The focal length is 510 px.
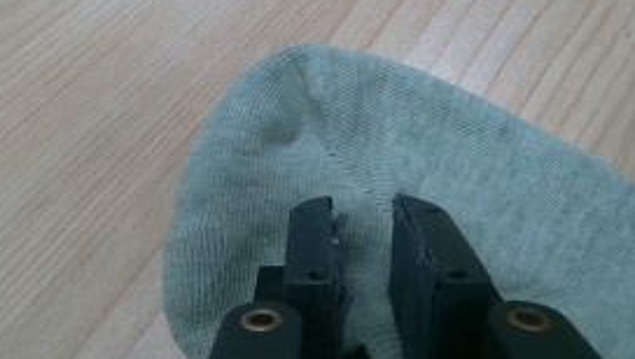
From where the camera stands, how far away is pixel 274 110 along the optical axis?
11.9 cm

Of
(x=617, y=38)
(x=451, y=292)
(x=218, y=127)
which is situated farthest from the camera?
(x=617, y=38)

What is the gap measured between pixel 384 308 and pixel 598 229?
0.047m

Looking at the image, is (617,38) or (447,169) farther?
(617,38)

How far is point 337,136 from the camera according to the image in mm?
121

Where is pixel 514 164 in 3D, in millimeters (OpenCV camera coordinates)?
(43, -3, 111)

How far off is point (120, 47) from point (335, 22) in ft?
0.210

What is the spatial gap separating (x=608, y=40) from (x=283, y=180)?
0.333 feet

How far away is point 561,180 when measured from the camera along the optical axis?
0.353 feet

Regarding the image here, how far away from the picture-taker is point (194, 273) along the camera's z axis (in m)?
0.099

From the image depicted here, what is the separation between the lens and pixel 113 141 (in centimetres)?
13.9

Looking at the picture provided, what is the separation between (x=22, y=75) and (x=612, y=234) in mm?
160

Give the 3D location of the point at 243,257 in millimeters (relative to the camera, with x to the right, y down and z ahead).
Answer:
(-15, 16, 102)

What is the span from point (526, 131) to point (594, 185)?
0.018 metres

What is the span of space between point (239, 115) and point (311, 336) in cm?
6.1

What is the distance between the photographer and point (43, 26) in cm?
15.7

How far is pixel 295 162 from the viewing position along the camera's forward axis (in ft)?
0.377

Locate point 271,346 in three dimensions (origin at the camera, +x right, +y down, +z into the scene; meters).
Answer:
(-0.005, 0.020, 0.059)

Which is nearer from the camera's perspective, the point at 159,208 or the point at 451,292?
the point at 451,292

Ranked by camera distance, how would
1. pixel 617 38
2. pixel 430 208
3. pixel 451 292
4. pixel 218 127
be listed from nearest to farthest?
pixel 451 292 < pixel 430 208 < pixel 218 127 < pixel 617 38

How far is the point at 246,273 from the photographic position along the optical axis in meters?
0.102

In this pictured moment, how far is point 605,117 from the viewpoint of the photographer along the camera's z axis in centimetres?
13.3

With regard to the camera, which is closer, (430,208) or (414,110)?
(430,208)
